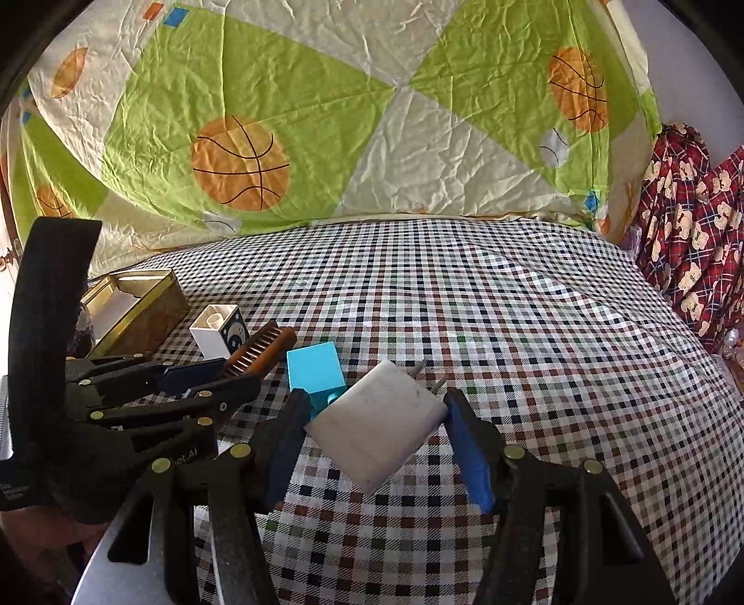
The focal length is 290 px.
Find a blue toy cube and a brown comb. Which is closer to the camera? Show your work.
Blue toy cube: pixel (314, 366), depth ≈ 16.3 cm
Brown comb: pixel (264, 349), depth ≈ 19.1 cm
Depths: 16.3 < 19.1
Closer: blue toy cube
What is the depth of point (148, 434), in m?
0.082
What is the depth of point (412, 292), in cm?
27.2
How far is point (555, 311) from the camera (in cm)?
23.7
